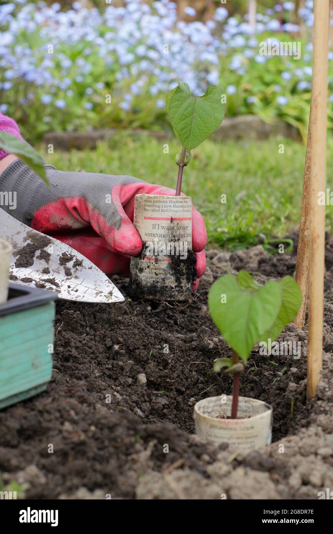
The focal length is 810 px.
Measured point to point, the bean seedling @ [249, 317] and the plant stem @ [235, 388] are 5.9 cm apart.
The camera is separated from the bean seedling @ [249, 317] by 55.6 cm.
Measured from the camera, the newspaper pot @ [164, 248] is 72.6 cm away.
Along the camera's viewing axis, the plant stem @ [235, 388] is 58.2 cm out.
Looking at the surface at [78, 416] and the surface at [27, 179], what sits nearer the lens is the surface at [78, 416].
In camera coordinates, the surface at [97, 245] has a depth of 79.1 cm.
